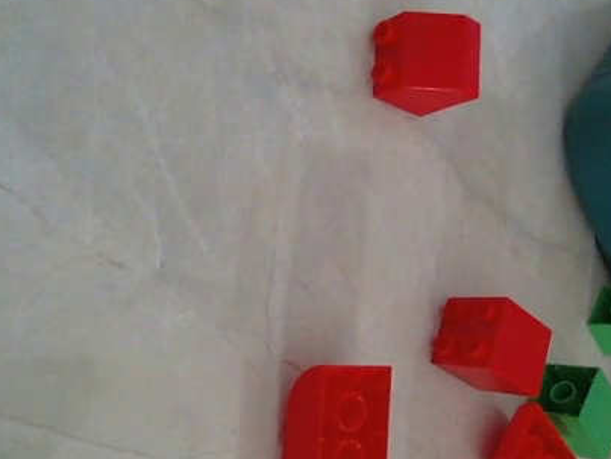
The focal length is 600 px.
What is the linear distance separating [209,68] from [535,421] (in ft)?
0.668

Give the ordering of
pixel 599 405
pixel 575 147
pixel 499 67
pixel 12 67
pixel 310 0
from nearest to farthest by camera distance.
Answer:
1. pixel 12 67
2. pixel 310 0
3. pixel 599 405
4. pixel 499 67
5. pixel 575 147

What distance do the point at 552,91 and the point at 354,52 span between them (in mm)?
150

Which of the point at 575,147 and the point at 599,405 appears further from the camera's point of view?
the point at 575,147

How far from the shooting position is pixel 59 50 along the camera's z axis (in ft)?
0.572

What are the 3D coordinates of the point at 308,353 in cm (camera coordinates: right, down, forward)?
(0.1, 4.5, 21.4)

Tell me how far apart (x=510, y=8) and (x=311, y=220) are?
0.178 metres

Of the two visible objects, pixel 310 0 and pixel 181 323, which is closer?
pixel 181 323

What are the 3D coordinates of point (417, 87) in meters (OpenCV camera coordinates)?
(0.044, -0.055, 0.233)

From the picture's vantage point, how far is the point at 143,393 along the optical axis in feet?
0.580

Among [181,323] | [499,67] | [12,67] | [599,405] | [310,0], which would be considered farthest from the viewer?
[499,67]

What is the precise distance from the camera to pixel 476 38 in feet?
0.782

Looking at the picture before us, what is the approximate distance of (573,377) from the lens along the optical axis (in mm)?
290

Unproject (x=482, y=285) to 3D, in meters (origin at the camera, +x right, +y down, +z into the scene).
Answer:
(0.085, 0.027, 0.279)

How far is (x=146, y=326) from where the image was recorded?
18.0 cm

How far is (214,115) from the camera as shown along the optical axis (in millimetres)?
201

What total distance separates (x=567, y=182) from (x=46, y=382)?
28.8 centimetres

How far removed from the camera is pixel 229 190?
0.662 feet

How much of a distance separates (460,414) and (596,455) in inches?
3.25

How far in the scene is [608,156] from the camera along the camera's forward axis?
1.007ft

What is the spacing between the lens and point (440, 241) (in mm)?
263

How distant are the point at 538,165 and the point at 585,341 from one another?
108mm

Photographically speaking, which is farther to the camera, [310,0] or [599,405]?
[599,405]
